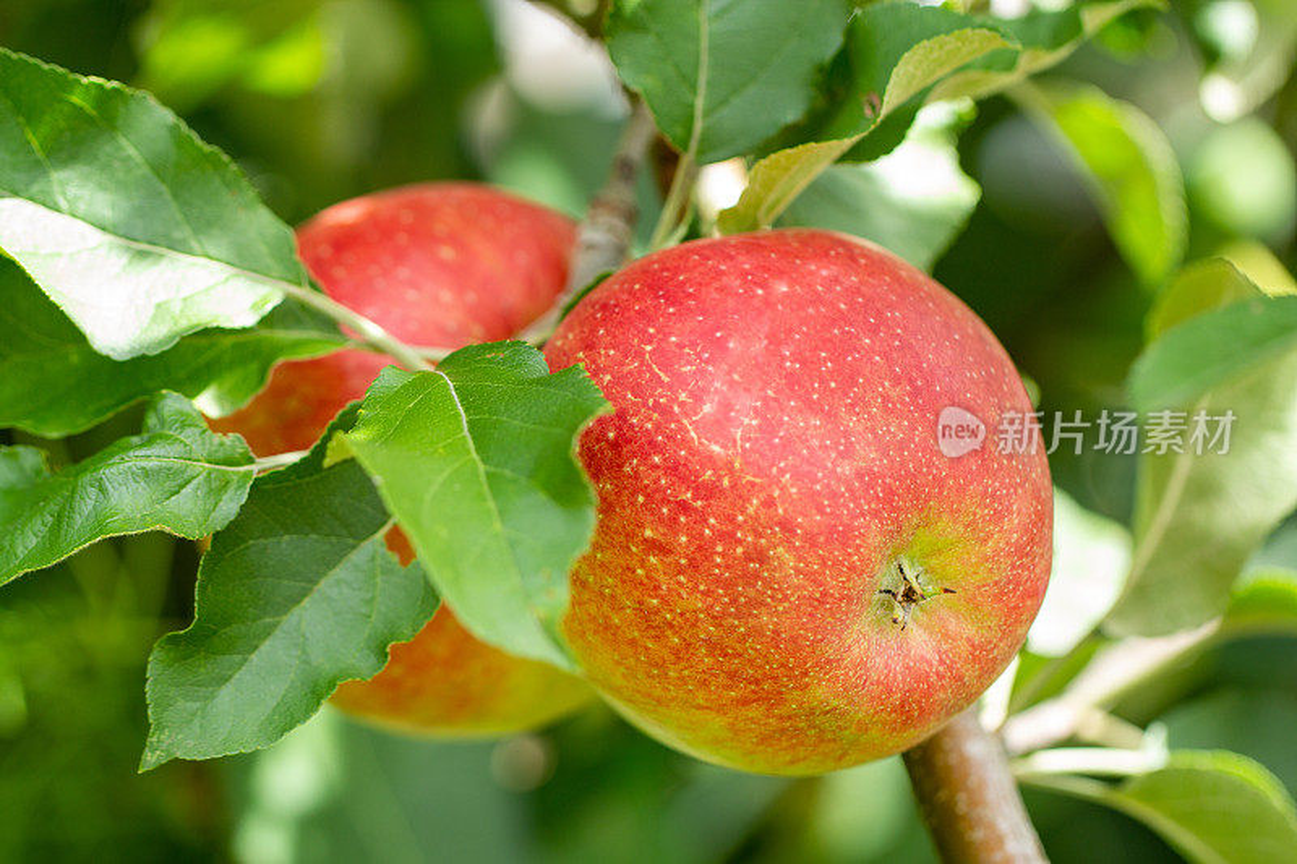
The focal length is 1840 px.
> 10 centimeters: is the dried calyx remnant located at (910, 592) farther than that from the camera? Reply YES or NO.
YES.
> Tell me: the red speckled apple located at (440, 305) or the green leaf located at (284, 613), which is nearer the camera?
The green leaf is closer.
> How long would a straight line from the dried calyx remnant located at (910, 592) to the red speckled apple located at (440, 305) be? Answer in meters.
It comes to 0.094 meters.
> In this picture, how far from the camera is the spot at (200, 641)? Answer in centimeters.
About 23.0 centimeters.
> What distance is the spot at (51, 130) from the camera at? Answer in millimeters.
It's 234 millimeters away.
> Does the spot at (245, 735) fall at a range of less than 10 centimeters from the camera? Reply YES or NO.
NO.
